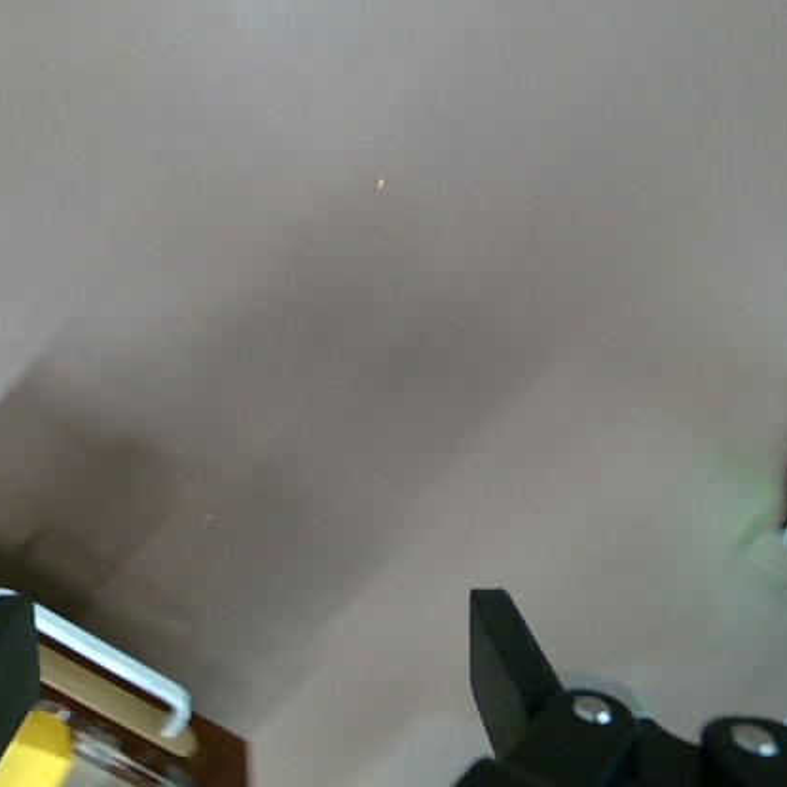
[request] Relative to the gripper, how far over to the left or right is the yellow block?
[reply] That's 16.3 centimetres to the left.
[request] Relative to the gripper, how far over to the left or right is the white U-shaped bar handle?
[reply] That's 15.1 centimetres to the left.
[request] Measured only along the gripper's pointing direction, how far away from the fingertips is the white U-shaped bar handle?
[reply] 29.9 centimetres more.
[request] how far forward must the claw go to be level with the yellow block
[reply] Approximately 29.1 centimetres.
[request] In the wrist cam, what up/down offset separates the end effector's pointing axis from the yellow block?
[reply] That's 25.6 centimetres down, gripper frame.
